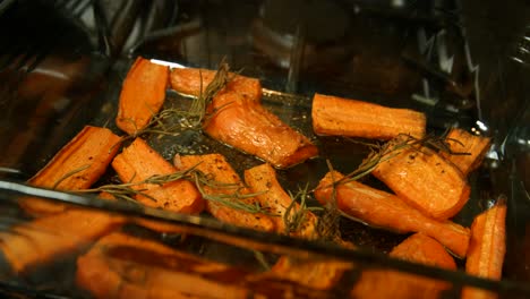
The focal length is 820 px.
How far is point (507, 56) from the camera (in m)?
0.40
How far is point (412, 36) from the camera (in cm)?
42.4
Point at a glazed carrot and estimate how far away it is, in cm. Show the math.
Pixel: (390, 212)
Edge pixels: (318, 185), (468, 244)
Apparent span = sqrt((468 - 318)^2 + (244 - 185)^2) = 161 px
Actual span ≈ 7.0 cm
Distance = focal length * actual span / apparent span = 820 * 7.0 / 161 = 35.7 cm
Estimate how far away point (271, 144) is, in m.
0.38
